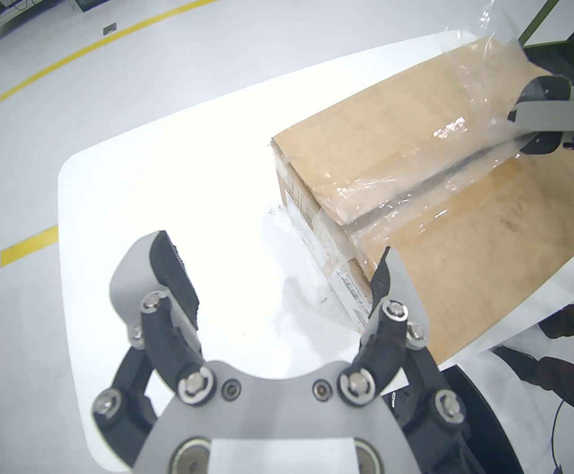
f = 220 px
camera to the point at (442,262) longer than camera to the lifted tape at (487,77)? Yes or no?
no

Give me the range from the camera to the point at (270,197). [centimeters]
approximately 37.5 cm

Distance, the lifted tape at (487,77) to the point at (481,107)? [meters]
approximately 0.050 m

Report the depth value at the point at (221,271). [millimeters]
approximately 349 mm

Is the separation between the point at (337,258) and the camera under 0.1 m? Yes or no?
no

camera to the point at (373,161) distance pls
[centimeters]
approximately 19.2 cm

